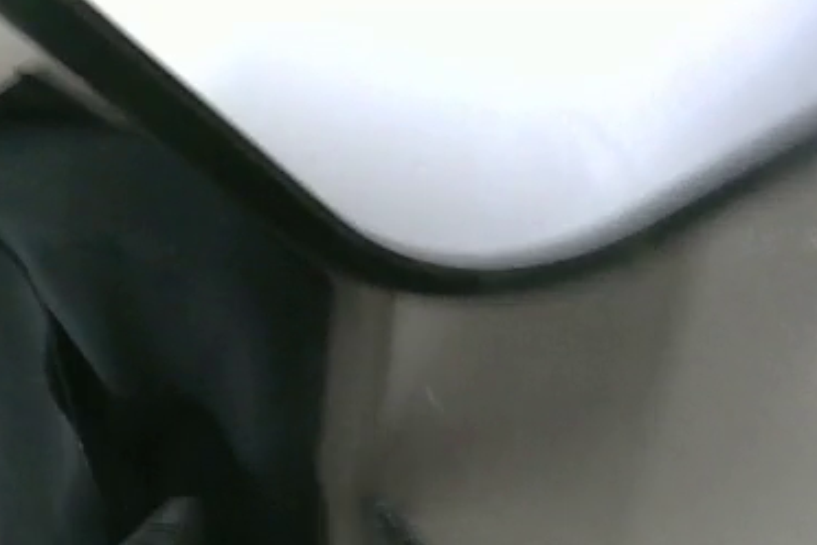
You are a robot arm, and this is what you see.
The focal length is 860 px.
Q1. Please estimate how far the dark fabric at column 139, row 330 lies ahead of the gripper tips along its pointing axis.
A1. Roughly 2 centimetres.

